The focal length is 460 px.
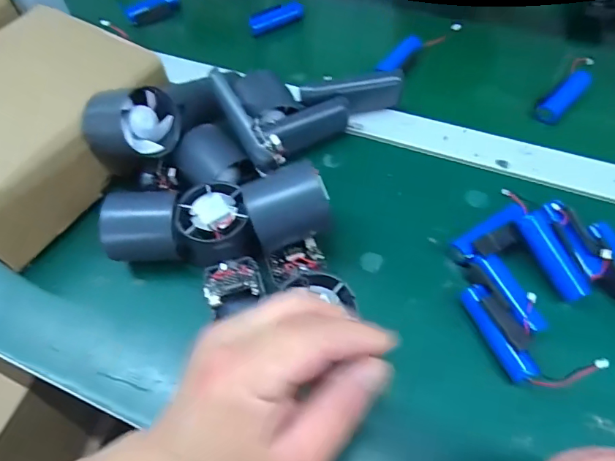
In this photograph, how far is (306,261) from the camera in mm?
326

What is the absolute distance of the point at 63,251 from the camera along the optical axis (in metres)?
0.377

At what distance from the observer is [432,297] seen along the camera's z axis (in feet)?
1.146

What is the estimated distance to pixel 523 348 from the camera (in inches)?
11.68

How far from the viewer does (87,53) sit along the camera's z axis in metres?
0.414

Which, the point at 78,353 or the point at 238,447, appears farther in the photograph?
the point at 78,353

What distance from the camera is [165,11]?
55.1cm

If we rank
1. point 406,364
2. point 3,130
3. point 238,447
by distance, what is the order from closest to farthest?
1. point 238,447
2. point 406,364
3. point 3,130

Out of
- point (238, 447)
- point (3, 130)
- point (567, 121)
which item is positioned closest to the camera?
point (238, 447)

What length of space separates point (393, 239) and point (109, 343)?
232 mm

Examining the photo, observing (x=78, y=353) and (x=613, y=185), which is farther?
(x=613, y=185)

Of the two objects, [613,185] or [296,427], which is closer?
[296,427]

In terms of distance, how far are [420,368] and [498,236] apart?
0.377ft

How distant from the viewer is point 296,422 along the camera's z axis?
0.613ft

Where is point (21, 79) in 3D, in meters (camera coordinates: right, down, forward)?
(-0.271, -0.144, 0.428)

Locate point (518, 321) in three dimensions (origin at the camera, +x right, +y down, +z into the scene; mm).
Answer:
(140, 60, 306)

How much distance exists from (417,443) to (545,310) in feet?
0.447

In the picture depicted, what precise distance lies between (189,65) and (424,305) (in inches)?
12.69

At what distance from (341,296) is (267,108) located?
192 mm

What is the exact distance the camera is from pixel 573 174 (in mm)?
392

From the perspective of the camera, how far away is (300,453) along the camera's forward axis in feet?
0.609

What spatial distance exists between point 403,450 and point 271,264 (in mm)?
171

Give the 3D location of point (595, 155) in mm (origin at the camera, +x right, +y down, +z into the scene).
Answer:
(374, -98, 598)
